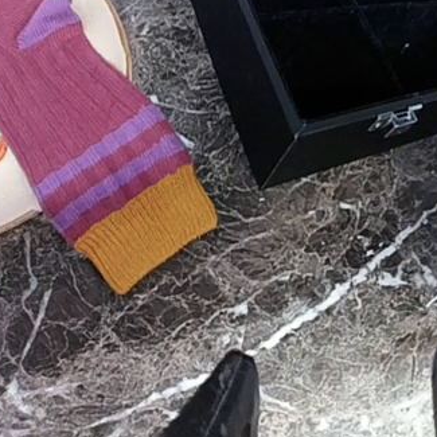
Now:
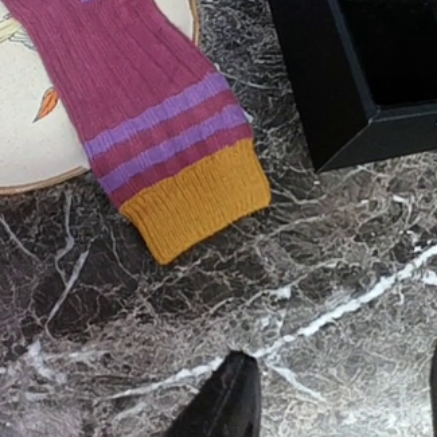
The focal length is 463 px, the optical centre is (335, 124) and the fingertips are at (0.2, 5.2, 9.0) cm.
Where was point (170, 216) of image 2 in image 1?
[122, 248]
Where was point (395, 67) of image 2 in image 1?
[330, 77]
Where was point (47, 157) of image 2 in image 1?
[2, 204]
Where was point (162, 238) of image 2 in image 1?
[116, 269]
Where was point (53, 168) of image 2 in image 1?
[8, 214]
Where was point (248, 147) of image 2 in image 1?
[188, 173]
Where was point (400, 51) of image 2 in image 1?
[332, 61]
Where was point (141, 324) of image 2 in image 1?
[109, 354]
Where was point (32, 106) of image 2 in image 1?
out of view
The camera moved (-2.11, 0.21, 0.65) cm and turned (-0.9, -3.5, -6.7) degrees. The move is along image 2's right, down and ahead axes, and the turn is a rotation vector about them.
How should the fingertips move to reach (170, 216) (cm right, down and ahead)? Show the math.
In image 1: (122, 248)
Lens distortion: too large to triangulate
Depth: about 21.9 cm
Right of the camera: about -8.3 cm
Down from the camera: about 4.6 cm
Offset = (right, down, depth) - fingertips = (-8.3, 4.6, 21.9) - (0.2, 5.2, 9.0) = (-8.5, -0.6, 12.9) cm
Between the fingers? no
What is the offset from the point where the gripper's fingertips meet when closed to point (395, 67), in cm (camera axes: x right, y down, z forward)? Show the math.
In image 1: (330, 77)
Lens distortion: small
With the camera's turn undone = (330, 77) rotated by (0.9, 3.5, 6.7) degrees = (364, 71)
Disparity in x = 364 - 395 = -31 px
Pixels from centre = 364 - 335 = 29 px
Depth = (focal length * move right - pixels from centre * move ahead) / disparity = (463 * (-2.11) - 29 * 0.65) / (-31) = (-976.93 - 18.85) / (-31) = -995.78 / (-31) = 32.1 cm
Right of the camera = (x - centre x) * depth / focal length = (395 - 335) * 32.1 / 463 = 4.2 cm
Down from the camera = (y - centre y) * depth / focal length = (67 - 124) * 32.1 / 463 = -4.0 cm
Offset = (right, down, depth) - fingertips = (4.2, -4.0, 32.1) - (0.2, 5.2, 9.0) = (4.0, -9.2, 23.1) cm
Between the fingers? no
